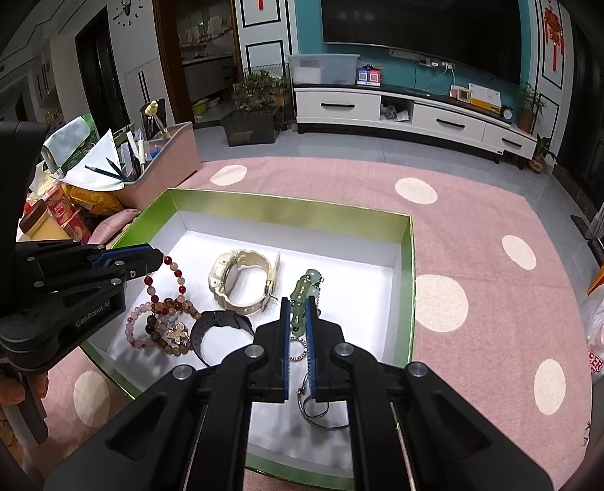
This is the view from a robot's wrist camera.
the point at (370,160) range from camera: 134.9 centimeters
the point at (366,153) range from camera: 141.4 centimeters
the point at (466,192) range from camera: 33.9 centimeters
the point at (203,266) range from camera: 26.0 centimeters
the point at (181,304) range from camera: 21.6 centimeters
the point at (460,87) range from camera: 124.9 centimeters
